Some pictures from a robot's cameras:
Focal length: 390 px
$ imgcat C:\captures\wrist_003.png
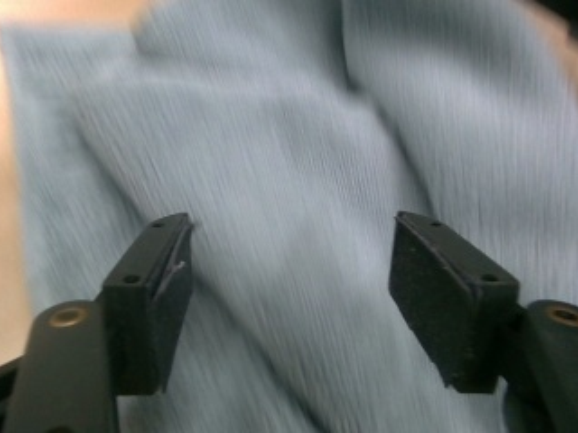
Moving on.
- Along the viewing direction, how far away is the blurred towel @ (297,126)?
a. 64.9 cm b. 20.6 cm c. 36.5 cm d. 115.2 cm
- b
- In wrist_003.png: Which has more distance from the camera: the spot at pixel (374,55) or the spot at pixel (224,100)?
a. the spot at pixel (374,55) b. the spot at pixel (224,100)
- a
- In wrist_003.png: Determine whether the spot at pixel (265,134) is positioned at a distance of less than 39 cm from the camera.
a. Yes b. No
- a
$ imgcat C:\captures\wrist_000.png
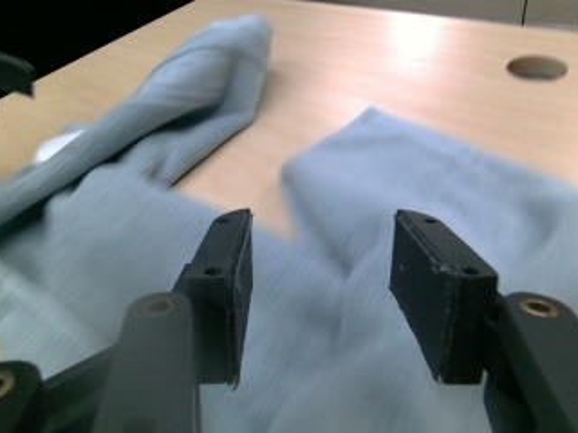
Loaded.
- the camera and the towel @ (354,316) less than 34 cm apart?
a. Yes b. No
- a
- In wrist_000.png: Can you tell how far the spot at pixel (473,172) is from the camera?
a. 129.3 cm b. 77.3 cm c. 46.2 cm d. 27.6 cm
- d
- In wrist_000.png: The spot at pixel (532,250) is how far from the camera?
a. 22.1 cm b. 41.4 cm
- a
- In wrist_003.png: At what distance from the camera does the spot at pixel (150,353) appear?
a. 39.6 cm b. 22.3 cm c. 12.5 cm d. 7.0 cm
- d
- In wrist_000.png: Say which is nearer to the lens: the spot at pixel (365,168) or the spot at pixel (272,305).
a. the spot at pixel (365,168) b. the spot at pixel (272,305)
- b
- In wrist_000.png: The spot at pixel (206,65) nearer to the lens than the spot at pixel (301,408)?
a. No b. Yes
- a
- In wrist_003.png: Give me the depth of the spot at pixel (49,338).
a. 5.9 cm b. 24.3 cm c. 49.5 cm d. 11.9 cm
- a
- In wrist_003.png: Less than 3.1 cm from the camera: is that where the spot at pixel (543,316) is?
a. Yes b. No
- b
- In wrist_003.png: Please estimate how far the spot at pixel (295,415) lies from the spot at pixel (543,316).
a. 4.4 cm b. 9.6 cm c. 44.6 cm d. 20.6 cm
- b
